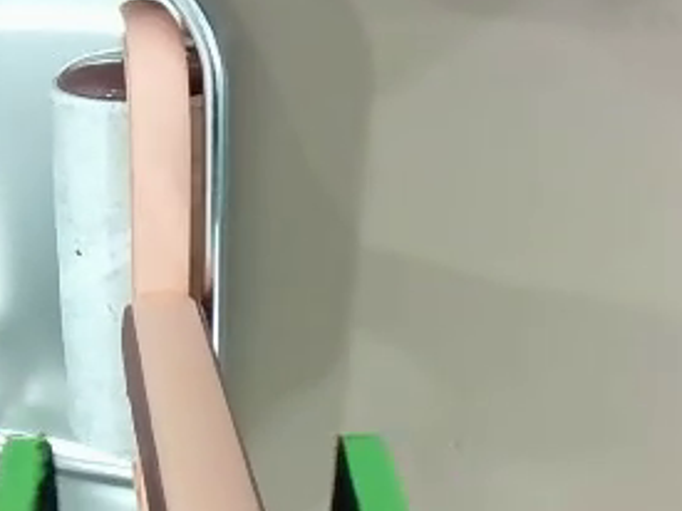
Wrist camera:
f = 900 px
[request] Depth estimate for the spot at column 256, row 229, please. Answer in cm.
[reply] 25.3 centimeters, roughly.
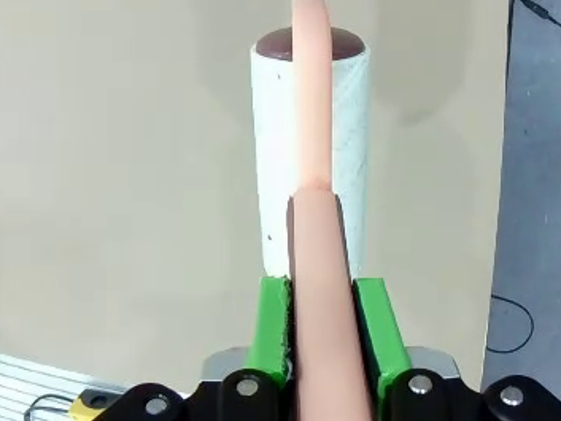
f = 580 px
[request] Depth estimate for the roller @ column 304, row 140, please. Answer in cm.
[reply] 18.0 centimeters, roughly.
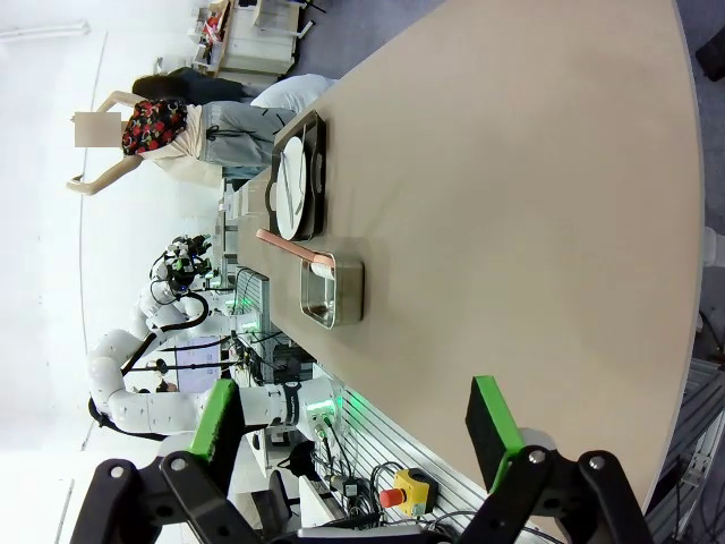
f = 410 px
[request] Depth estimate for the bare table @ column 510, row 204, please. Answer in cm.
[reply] 38.8 centimeters, roughly.
